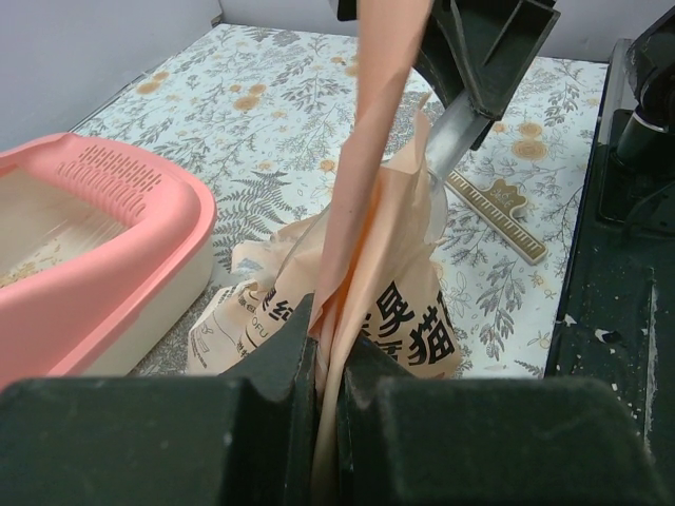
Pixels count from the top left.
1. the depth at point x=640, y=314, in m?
0.343 metres
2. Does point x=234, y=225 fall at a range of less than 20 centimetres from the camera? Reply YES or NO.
NO
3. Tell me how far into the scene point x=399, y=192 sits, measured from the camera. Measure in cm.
9.2 centimetres
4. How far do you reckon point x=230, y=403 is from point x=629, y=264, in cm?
44.1 centimetres
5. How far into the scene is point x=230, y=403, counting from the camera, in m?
0.039 metres
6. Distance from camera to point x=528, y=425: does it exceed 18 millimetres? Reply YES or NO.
YES
